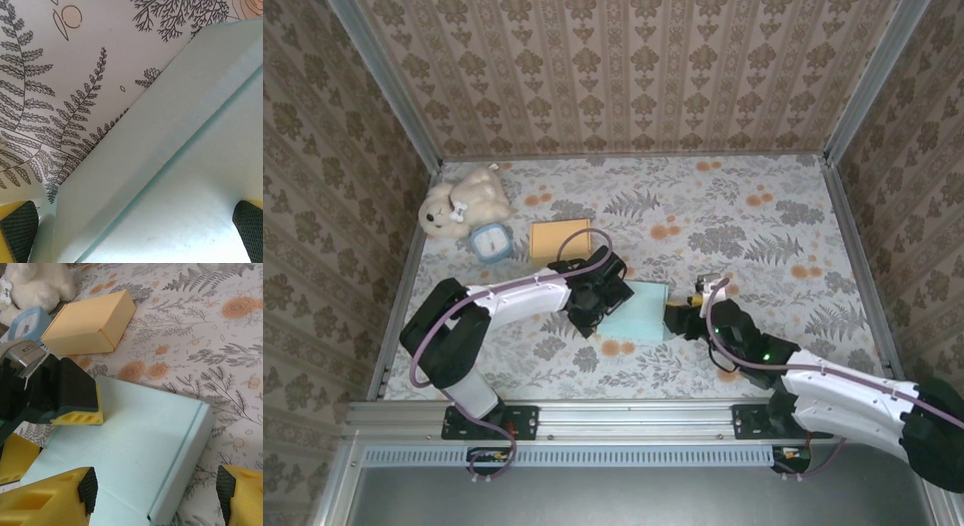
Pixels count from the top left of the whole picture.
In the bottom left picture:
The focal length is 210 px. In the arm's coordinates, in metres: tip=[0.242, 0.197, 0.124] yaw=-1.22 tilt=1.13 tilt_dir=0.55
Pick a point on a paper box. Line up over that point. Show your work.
Paper box: pixel (142, 450)
Spot straight below the gripper: (208, 512)
Error right in the picture ≈ -0.040 m
Error up in the picture ≈ 0.045 m
Picture right, in the arm's axes = (cos(yaw), sin(yaw)) = (cos(-1.22), sin(-1.22)) = (0.344, -0.939)
Picture up, in the arm's axes = (-sin(yaw), cos(yaw)) = (0.939, 0.344)
Move = error right * picture right + error up * picture up = -0.040 * (0.344, -0.939) + 0.045 * (0.939, 0.344) = (0.028, 0.053) m
New position = tip + move = (0.242, 0.197) + (0.028, 0.053) = (0.270, 0.250) m
Distance to move = sqrt(0.028^2 + 0.053^2) = 0.060 m
Lined up to begin with (within 0.02 m)? 0.060 >= 0.02, so no
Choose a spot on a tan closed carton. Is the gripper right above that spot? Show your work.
Tan closed carton: pixel (90, 323)
Spot straight below the gripper: (208, 512)
Error right in the picture ≈ -0.135 m
Error up in the picture ≈ 0.272 m
Picture right, in the arm's axes = (cos(yaw), sin(yaw)) = (cos(-1.22), sin(-1.22)) = (0.344, -0.939)
Picture up, in the arm's axes = (-sin(yaw), cos(yaw)) = (0.939, 0.344)
Move = error right * picture right + error up * picture up = -0.135 * (0.344, -0.939) + 0.272 * (0.939, 0.344) = (0.209, 0.220) m
New position = tip + move = (0.242, 0.197) + (0.209, 0.220) = (0.451, 0.417) m
Distance to move = sqrt(0.209^2 + 0.220^2) = 0.303 m
Lined up (within 0.02 m)? 0.303 >= 0.02, so no
